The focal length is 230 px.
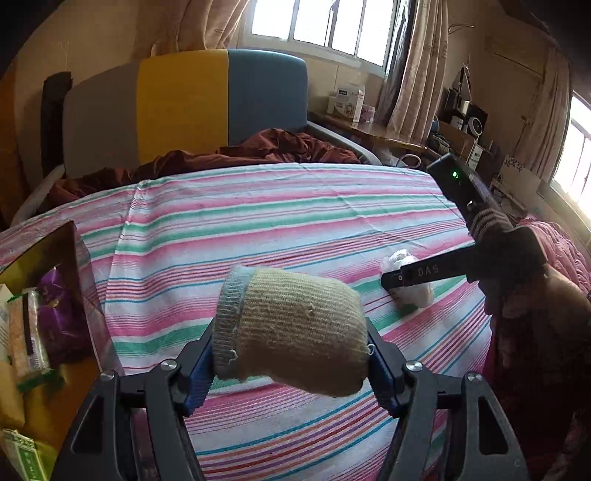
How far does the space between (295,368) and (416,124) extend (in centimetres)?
187.4

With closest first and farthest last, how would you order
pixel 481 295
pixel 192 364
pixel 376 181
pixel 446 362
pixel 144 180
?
pixel 192 364 → pixel 446 362 → pixel 481 295 → pixel 144 180 → pixel 376 181

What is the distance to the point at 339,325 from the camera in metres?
0.08

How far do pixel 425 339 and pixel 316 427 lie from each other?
14.1cm

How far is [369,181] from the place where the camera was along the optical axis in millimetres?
474

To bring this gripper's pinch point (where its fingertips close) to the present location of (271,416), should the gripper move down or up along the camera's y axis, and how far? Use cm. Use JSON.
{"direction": "down", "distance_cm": 7.6}

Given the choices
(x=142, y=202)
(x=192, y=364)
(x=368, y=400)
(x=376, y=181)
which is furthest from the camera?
(x=376, y=181)

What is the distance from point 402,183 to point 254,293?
563 millimetres

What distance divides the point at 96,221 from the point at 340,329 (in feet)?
1.23

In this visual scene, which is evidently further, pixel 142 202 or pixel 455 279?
pixel 142 202

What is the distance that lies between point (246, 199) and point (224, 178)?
90 mm

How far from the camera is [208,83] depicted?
651mm

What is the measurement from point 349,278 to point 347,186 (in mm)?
251

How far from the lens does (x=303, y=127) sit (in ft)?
3.03

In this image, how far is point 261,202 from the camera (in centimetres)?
33.8

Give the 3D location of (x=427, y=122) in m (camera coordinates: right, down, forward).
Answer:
(1.049, -1.037, 1.270)

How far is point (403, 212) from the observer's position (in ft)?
1.30

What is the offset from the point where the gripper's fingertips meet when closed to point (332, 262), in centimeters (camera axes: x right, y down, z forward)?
(4.9, -3.0, 13.2)

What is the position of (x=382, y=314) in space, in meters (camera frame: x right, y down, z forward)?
(0.094, 0.057, 0.214)

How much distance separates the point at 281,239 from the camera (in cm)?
27.9

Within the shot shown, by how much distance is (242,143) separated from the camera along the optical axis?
56.7cm

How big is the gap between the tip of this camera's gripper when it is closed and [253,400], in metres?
0.07

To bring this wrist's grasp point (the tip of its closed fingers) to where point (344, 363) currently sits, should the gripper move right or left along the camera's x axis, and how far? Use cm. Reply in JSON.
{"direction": "right", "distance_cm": 2.1}

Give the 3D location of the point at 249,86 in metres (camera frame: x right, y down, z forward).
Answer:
(-0.169, -0.705, 0.725)

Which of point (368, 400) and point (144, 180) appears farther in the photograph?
point (144, 180)

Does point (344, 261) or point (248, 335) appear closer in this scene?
point (248, 335)

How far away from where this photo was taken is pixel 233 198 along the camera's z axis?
336 mm
